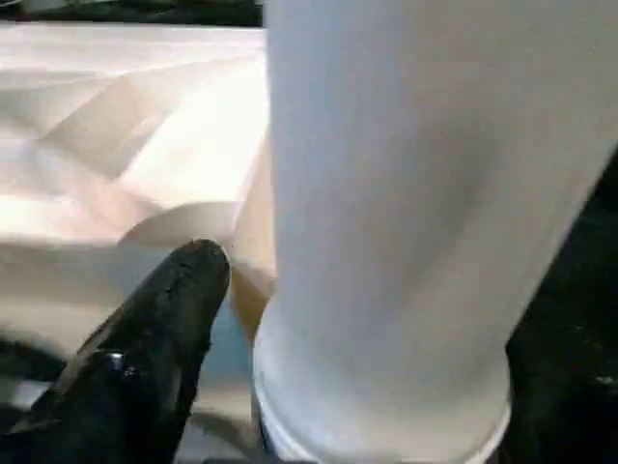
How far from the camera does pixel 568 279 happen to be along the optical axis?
21.5 centimetres

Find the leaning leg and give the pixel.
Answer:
(405, 193)
